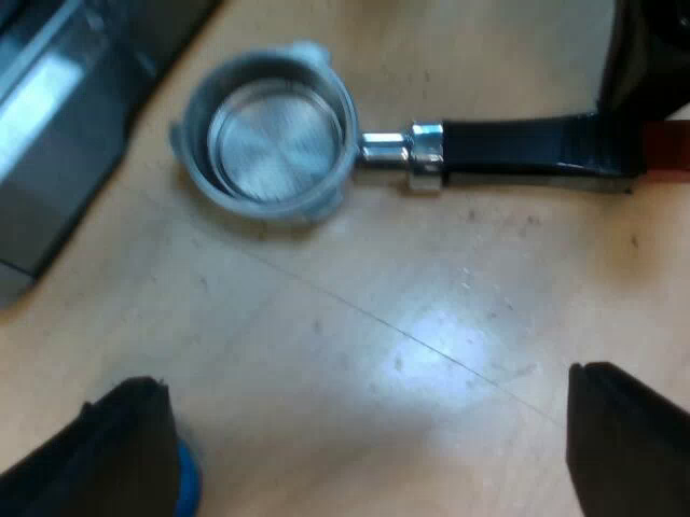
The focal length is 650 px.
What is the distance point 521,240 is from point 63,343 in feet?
0.563

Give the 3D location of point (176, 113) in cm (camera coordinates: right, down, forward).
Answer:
(-6.9, -6.3, 25.5)

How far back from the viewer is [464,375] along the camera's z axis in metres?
0.236

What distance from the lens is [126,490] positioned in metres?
0.099

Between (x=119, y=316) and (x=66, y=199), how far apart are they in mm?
44

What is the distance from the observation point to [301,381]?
23.4 cm

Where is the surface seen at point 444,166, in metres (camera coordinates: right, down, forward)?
(0.033, -0.040, 0.238)

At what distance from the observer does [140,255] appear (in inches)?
9.54

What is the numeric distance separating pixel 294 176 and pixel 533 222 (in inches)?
3.64

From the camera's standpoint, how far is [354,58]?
0.263 metres

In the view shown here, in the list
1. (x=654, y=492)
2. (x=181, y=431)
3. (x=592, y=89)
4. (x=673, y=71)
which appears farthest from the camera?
(x=592, y=89)

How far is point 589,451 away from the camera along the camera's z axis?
10.9cm

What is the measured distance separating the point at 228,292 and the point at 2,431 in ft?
0.294

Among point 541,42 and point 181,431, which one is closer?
point 181,431

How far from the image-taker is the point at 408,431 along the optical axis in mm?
231

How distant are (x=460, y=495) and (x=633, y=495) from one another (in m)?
0.139

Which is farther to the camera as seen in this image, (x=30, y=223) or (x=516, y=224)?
(x=516, y=224)

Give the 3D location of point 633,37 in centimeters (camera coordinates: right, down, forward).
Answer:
(8.1, -6.9, 19.0)

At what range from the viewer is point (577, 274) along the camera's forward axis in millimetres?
246

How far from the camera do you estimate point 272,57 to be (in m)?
0.217

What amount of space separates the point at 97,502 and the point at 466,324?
0.557 ft

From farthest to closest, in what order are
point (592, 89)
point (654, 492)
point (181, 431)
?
point (592, 89) → point (181, 431) → point (654, 492)

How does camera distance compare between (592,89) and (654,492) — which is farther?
(592,89)
